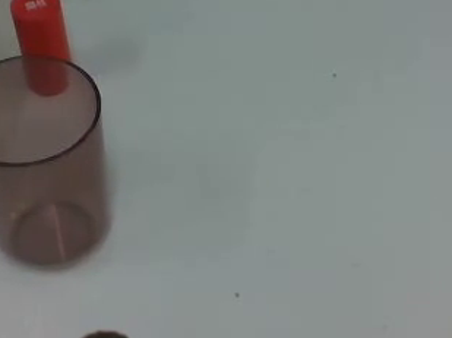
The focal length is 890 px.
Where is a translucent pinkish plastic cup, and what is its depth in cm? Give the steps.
Position in the image: (31, 147)
Opposite edges: (21, 57), (35, 263)
Size in the image = √((35 - 21)² + (263 - 57)²) = 206 px
True size ≈ 10.5 cm
Depth = focal length · true size / size in the image = 890 · 10.5 / 206 = 45.4 cm
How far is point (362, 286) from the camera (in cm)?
45.4
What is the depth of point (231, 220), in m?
0.483
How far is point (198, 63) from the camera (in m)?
0.564
